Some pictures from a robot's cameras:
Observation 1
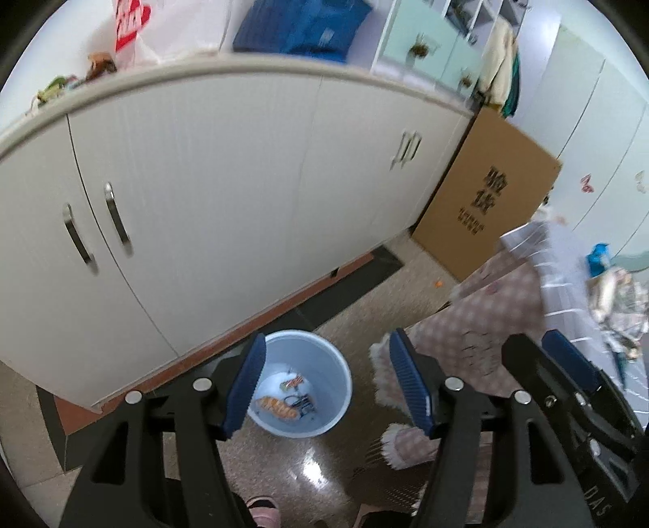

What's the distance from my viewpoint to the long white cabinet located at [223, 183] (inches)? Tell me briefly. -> About 14.2in from the camera.
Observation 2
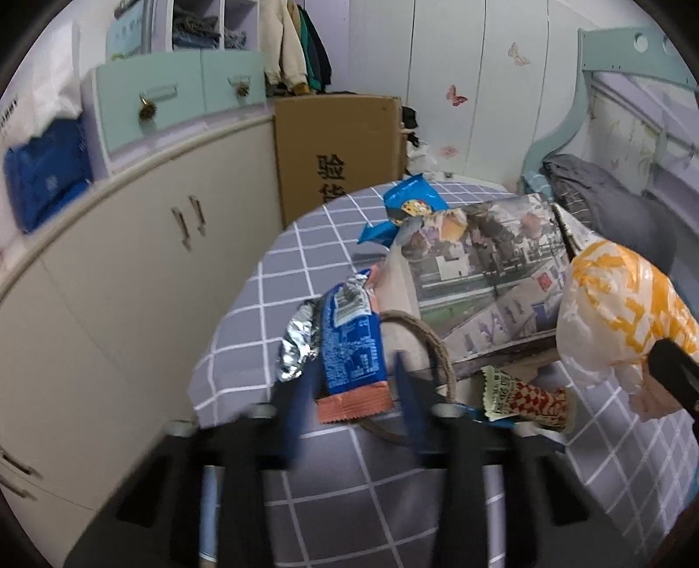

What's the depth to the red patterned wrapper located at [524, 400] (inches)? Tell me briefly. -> 4.6in or so.
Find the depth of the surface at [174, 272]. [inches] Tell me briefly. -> 22.6in, roughly.
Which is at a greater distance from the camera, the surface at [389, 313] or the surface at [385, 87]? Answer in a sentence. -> That's the surface at [385, 87].
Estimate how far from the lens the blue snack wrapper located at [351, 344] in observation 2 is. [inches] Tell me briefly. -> 4.9in or so.
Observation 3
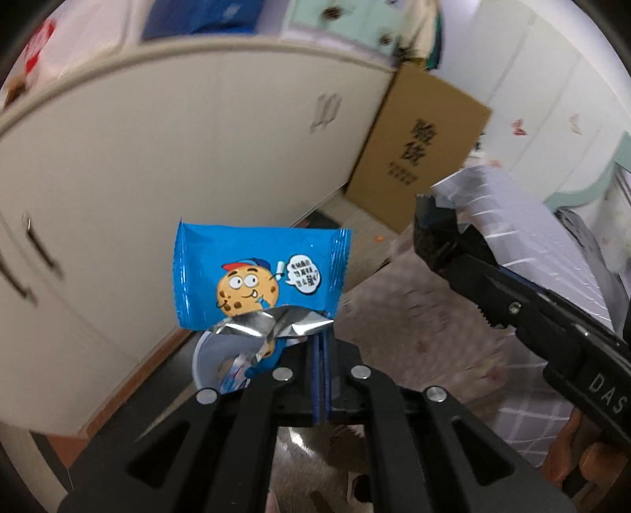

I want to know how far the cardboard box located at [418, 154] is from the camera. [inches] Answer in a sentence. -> It's 38.3in away.
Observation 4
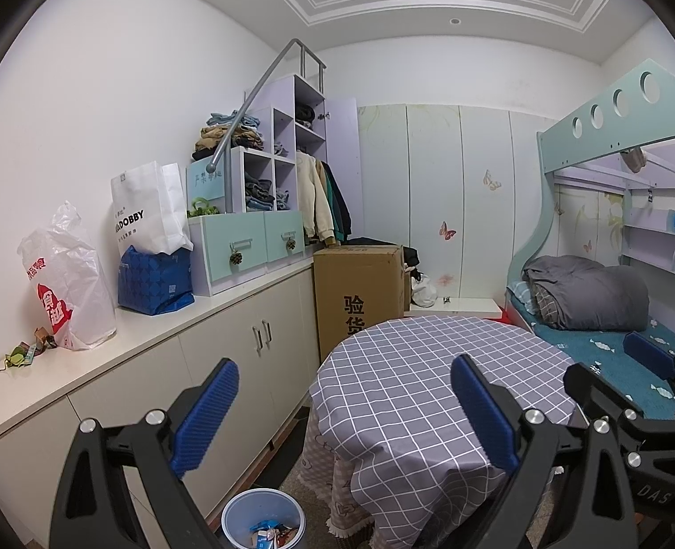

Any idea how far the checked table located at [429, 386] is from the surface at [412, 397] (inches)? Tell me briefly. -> 2.0in or so.
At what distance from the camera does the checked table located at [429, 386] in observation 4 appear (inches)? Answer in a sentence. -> That's 18.4in.
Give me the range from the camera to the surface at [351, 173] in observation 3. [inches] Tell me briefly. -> About 49.8in.
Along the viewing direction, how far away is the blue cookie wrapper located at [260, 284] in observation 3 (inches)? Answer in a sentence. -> It's about 4.0in away.
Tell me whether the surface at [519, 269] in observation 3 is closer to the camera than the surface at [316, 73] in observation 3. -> yes
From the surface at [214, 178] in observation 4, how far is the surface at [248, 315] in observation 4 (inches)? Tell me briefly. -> 25.3in
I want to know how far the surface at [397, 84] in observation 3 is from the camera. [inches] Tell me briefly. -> Depth: 31.8in.
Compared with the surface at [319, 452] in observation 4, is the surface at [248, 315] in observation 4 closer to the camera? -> no
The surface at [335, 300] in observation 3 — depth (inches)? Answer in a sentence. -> The camera is 4.6in from the surface at [335, 300] in observation 3.
